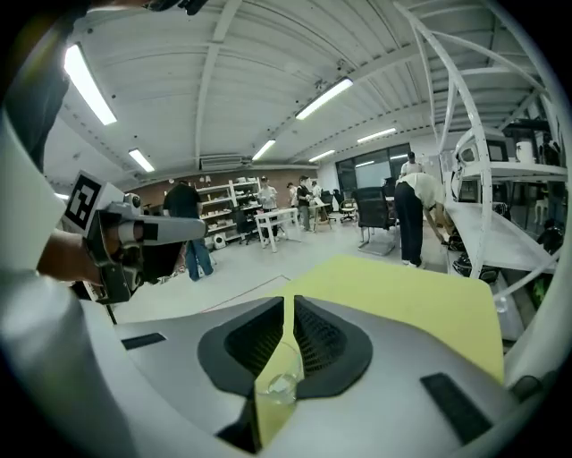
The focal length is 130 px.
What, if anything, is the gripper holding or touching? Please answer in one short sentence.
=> The gripper appears to be holding a small, clear, transparent object between its black fingertips.
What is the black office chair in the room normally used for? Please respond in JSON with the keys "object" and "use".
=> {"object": "office chair", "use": "sitting, typically while working at a desk or table"}
depth from camera for the spot @ (290, 300)
No need to be exact.
=> The camera is separated from the spot @ (290, 300) by 0.4 m.
Which is the far one, point (382, 292) or point (382, 156)?
=> Of point (382, 292) and point (382, 156), the one farther from the camera is point (382, 156).
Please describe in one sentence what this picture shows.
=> A wide-angle view from a gripper with black fingertips shows a yellow surface in front of it and, beyond that, a brightly lit workshop-like room with several people, shelves, tables and chairs.
Please estimate how far the spot @ (290, 300) lies from point (382, 156). No need to be exact.
=> The straight-line distance between the spot @ (290, 300) and point (382, 156) is 5.8 m.
